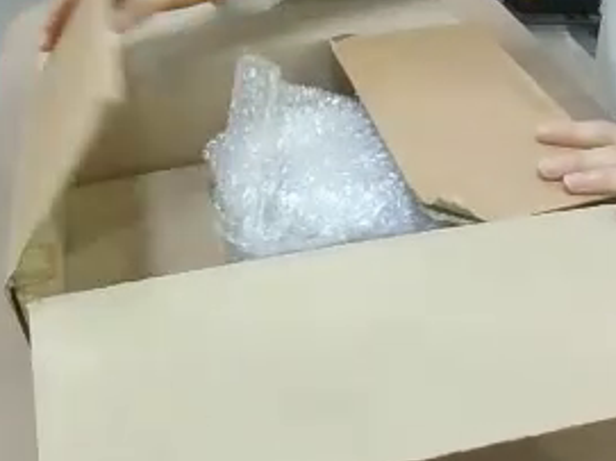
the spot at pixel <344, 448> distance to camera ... 33.9cm
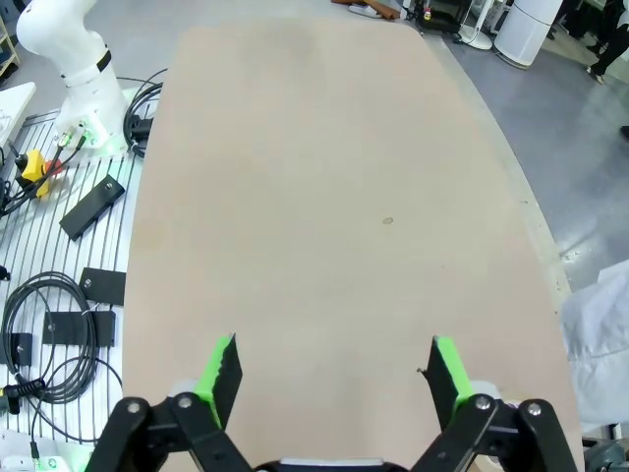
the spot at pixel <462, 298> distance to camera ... 43.3cm
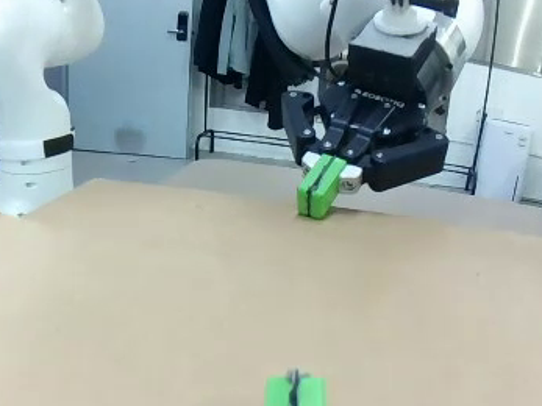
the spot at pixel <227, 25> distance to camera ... 380.9cm
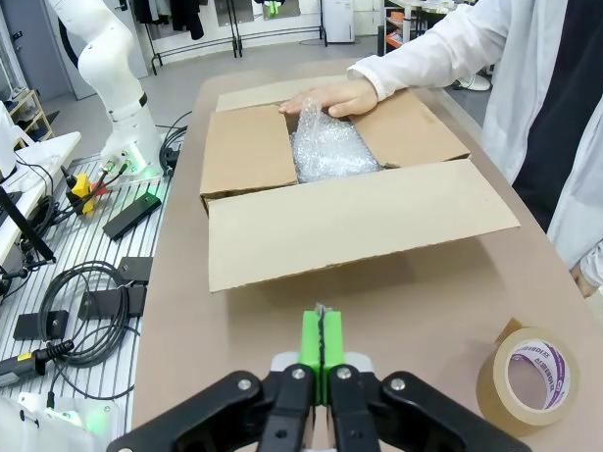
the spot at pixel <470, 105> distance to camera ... 259.8cm
